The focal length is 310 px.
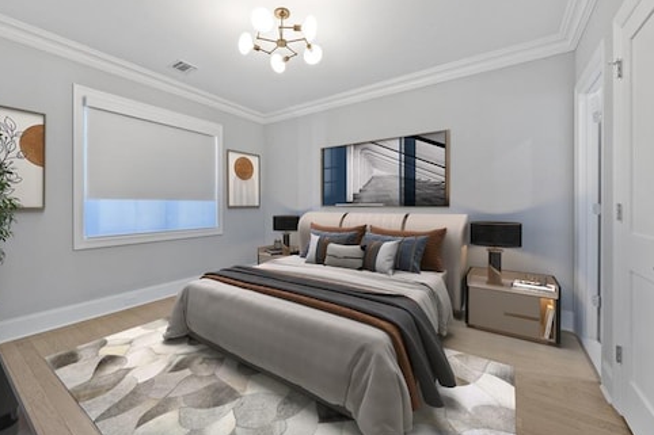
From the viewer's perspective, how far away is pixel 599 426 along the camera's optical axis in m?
1.81

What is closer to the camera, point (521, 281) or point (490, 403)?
point (490, 403)

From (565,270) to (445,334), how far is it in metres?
1.36

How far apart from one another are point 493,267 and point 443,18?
91.1 inches

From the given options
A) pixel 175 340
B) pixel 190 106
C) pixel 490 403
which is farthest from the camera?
pixel 190 106

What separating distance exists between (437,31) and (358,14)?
0.80m

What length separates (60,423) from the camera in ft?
5.43

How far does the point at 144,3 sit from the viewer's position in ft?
7.41

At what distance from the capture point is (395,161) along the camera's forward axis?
13.0 ft

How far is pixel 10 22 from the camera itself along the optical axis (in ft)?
7.78

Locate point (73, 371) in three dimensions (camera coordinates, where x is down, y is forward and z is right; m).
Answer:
(1.11, 2.12, -1.83)

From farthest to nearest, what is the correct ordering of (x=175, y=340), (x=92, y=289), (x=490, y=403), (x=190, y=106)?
(x=190, y=106) → (x=92, y=289) → (x=175, y=340) → (x=490, y=403)

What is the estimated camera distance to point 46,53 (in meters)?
2.69

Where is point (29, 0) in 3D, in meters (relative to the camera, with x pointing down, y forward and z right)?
(-1.68, 2.17, -2.31)

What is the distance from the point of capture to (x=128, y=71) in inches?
128

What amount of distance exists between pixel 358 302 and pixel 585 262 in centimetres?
220

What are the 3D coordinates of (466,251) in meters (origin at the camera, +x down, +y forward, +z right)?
(0.36, 3.42, 1.47)

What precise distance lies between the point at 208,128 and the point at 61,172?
1852 mm

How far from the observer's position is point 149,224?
145 inches

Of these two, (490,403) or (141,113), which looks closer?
(490,403)

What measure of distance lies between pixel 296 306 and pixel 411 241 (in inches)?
59.8

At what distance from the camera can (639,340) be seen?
1.67 meters
